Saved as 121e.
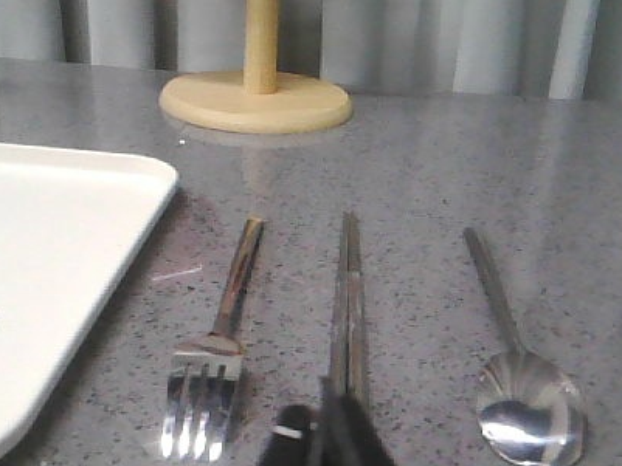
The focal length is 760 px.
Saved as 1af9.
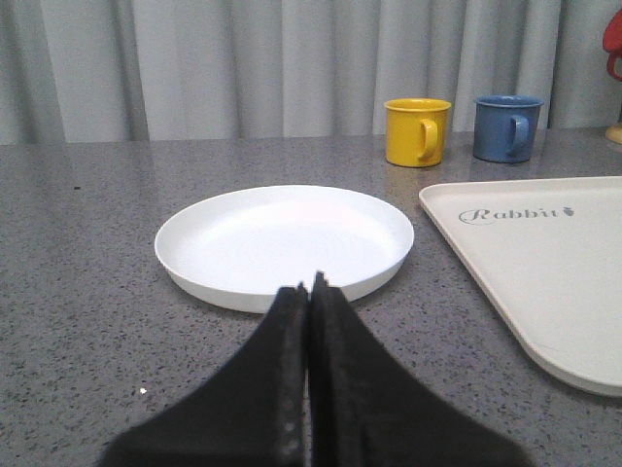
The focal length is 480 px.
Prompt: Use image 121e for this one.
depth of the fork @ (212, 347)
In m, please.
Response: 0.270 metres

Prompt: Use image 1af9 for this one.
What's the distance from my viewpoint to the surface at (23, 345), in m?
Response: 0.263 metres

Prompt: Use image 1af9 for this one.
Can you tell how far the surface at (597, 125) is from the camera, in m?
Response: 0.754 metres

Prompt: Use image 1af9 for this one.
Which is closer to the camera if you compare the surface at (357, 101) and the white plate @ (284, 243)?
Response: the white plate @ (284, 243)

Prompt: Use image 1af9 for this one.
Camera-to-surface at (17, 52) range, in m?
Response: 0.677 metres

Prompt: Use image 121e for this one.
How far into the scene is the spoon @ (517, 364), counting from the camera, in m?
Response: 0.290 metres

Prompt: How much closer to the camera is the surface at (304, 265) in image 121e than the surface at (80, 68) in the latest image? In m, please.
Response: 0.314 metres

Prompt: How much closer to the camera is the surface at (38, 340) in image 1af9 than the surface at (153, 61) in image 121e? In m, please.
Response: 0.450 metres

